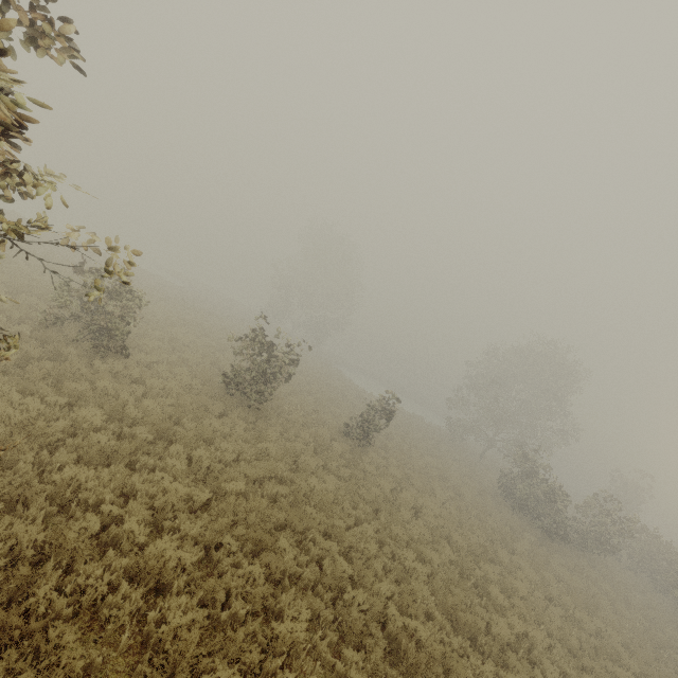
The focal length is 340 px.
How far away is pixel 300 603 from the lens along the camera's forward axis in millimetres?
6465

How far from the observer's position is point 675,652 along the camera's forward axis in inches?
535

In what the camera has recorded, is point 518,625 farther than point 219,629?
Yes

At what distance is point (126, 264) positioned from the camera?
11.8 feet

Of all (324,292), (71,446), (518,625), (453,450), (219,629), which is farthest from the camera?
(324,292)

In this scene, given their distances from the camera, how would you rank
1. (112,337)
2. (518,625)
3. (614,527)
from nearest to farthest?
(518,625) < (112,337) < (614,527)

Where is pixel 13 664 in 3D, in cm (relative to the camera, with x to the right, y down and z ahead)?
(-352, 352, 366)

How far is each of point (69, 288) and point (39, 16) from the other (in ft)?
34.7

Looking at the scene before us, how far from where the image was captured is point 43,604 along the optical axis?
4.34m

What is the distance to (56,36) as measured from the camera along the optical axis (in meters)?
3.11

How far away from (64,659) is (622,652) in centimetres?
1604

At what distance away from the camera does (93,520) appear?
5.65m

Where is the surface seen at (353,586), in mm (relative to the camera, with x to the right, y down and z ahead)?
(301, 5213, 7145)

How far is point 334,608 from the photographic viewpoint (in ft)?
23.3

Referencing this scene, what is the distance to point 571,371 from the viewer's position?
102ft

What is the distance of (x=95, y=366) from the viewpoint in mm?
10617

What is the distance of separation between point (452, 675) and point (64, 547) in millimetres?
7429

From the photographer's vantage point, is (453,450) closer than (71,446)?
No

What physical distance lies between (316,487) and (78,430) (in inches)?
264

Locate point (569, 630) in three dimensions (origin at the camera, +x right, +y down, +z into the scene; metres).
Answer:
(7.06, 8.94, 10.38)

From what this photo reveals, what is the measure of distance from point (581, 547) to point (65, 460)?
26570 millimetres

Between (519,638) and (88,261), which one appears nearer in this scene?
(519,638)
